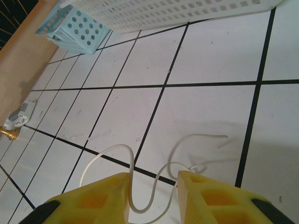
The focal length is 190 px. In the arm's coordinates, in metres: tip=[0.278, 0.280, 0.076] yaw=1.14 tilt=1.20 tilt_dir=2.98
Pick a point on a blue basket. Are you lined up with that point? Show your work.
Blue basket: at (77, 28)
Going straight down, the gripper lands at: (203, 203)
Offset right in the image ~ -0.164 m
Offset up in the image ~ 0.319 m
Image right, in the arm's axes = (cos(yaw), sin(yaw)) = (cos(1.14), sin(1.14)) = (0.418, 0.909)
Image up, in the arm's axes = (-sin(yaw), cos(yaw)) = (-0.909, 0.418)
Move = offset right * image right + offset up * image up = -0.164 * (0.418, 0.909) + 0.319 * (-0.909, 0.418) = (-0.359, -0.016) m
New position = tip + move = (0.278, 0.280) + (-0.359, -0.016) = (-0.081, 0.264) m
Length of the move = sqrt((-0.359)**2 + (-0.016)**2) = 0.359 m
Lined up (within 0.02 m)? 0.359 >= 0.02, so no
